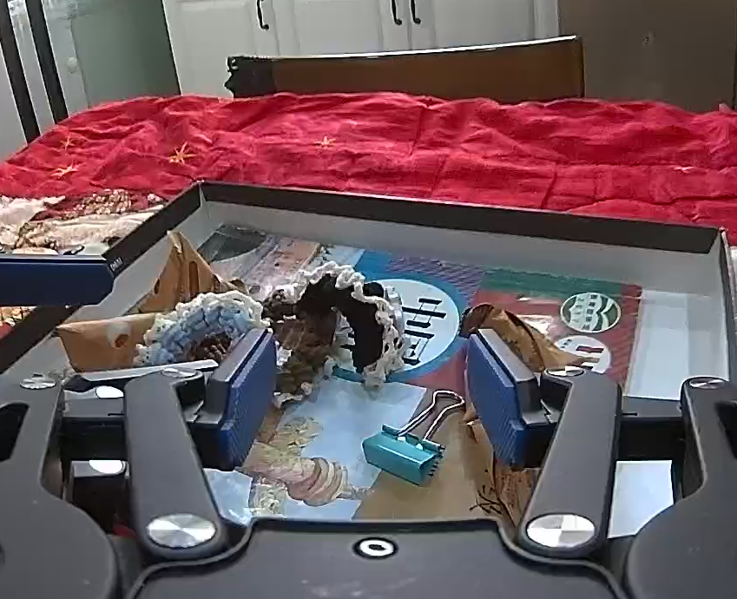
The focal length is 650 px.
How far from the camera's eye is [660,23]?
113.3 centimetres

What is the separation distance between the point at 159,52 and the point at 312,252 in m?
2.10

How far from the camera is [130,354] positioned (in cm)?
27.9

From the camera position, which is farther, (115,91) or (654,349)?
(115,91)

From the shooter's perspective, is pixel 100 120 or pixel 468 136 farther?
pixel 100 120

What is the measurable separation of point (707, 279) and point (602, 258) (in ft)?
0.18

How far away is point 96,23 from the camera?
1.90 m

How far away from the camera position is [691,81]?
3.842 ft

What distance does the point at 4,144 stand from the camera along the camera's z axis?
2389 millimetres

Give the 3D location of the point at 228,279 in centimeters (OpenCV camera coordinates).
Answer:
(-8.0, -1.1, 36.7)

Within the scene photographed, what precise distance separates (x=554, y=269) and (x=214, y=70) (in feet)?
6.43

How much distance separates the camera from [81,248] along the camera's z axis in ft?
1.41

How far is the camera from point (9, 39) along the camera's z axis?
1.57 m

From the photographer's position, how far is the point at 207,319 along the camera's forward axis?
275 millimetres

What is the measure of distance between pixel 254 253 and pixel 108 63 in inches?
76.99

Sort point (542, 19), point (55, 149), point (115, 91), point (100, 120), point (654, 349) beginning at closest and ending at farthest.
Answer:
1. point (654, 349)
2. point (55, 149)
3. point (100, 120)
4. point (542, 19)
5. point (115, 91)

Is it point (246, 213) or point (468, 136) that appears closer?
point (246, 213)

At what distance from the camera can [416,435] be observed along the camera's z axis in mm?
259

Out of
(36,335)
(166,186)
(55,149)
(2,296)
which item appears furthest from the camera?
(55,149)

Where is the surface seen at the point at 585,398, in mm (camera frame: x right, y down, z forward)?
(31, 15, 91)

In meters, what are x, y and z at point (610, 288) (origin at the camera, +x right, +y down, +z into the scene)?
(0.121, -0.003, 0.310)

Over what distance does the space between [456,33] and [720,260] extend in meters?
1.54

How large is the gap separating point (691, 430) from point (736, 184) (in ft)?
1.23
